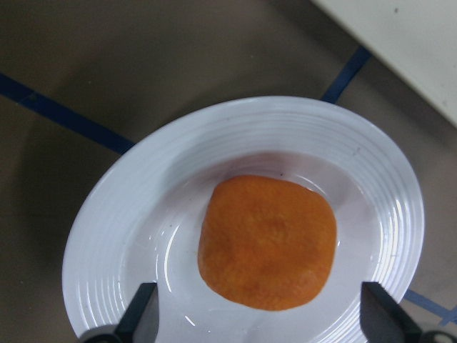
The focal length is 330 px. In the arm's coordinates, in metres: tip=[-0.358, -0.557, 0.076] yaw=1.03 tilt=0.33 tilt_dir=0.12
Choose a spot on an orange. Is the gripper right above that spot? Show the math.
Orange: at (268, 236)
Where the gripper would land: (247, 270)
Offset right in the image ≈ 0.013 m
Offset up in the image ≈ 0.016 m
Image right, in the arm's axes = (cos(yaw), sin(yaw)) = (cos(1.03), sin(1.03)) = (0.515, 0.857)
Image up, in the arm's axes = (-sin(yaw), cos(yaw)) = (-0.857, 0.515)
Move = offset right * image right + offset up * image up = 0.013 * (0.515, 0.857) + 0.016 * (-0.857, 0.515) = (-0.007, 0.019) m
Goal = tip + move = (-0.358, -0.557) + (-0.007, 0.019) = (-0.365, -0.538) m
Length of the move = sqrt((-0.007)^2 + 0.019^2) = 0.02025 m
Lined up (within 0.02 m)? 0.02025 >= 0.02, so no
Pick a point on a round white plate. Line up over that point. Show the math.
Round white plate: at (136, 232)
Where the gripper would land: (247, 270)
Offset right in the image ≈ -0.058 m
Offset up in the image ≈ 0.013 m
Image right, in the arm's axes = (cos(yaw), sin(yaw)) = (cos(1.03), sin(1.03)) = (0.515, 0.857)
Image up, in the arm's axes = (-sin(yaw), cos(yaw)) = (-0.857, 0.515)
Move = offset right * image right + offset up * image up = -0.058 * (0.515, 0.857) + 0.013 * (-0.857, 0.515) = (-0.041, -0.043) m
Goal = tip + move = (-0.358, -0.557) + (-0.041, -0.043) = (-0.399, -0.600) m
Length of the move = sqrt((-0.041)^2 + (-0.043)^2) = 0.059 m
Lined up before the move (within 0.02 m)? 0.059 >= 0.02, so no
